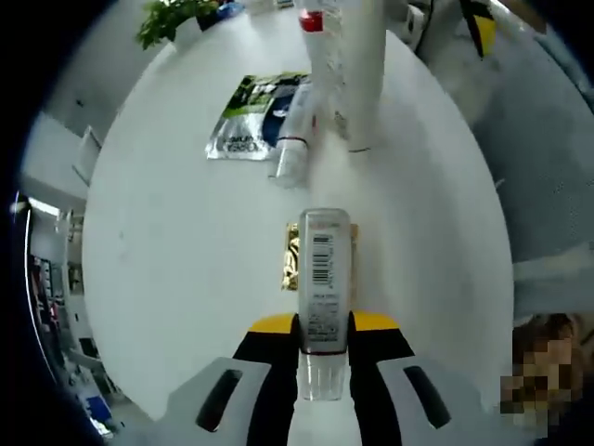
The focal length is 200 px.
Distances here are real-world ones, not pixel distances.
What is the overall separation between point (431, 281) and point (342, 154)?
147 millimetres

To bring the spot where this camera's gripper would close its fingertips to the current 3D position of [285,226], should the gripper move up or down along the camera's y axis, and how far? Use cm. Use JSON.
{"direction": "up", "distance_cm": 5.3}

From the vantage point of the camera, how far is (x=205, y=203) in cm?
20.5

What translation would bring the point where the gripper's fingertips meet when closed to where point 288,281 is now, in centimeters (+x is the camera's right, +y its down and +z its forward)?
(-2.3, -0.3, 5.0)

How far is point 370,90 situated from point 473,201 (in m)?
0.16

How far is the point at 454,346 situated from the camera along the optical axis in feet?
0.44

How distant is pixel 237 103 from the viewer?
0.22 meters

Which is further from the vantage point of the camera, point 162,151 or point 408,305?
point 162,151

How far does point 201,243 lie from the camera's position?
0.647ft

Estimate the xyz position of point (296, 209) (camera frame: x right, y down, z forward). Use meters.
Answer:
(-0.019, -0.018, 0.183)

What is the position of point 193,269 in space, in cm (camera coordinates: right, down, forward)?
(-14.5, 4.8, 19.5)

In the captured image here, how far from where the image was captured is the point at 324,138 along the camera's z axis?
191mm

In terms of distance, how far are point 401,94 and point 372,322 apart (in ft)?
0.82

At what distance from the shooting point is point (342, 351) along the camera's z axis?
0.09 m

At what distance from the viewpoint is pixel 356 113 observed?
0.10m

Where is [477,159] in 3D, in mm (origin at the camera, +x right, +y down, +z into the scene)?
(185, -79, 158)

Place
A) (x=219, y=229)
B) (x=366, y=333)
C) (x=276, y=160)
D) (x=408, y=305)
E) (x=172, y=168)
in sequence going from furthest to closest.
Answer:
(x=172, y=168) → (x=219, y=229) → (x=276, y=160) → (x=408, y=305) → (x=366, y=333)

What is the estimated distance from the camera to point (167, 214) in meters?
0.22

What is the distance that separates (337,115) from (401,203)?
9.7cm

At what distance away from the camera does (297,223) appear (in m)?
0.18

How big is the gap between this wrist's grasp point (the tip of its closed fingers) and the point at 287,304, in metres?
0.06

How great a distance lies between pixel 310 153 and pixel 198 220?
15.1cm

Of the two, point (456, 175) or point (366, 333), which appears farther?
point (456, 175)

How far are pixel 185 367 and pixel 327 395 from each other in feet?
0.74

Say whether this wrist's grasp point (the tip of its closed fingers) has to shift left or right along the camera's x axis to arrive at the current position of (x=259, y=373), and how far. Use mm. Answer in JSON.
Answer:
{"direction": "left", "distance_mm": 17}

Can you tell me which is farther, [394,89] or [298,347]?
[394,89]

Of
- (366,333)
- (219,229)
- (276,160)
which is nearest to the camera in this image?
(366,333)
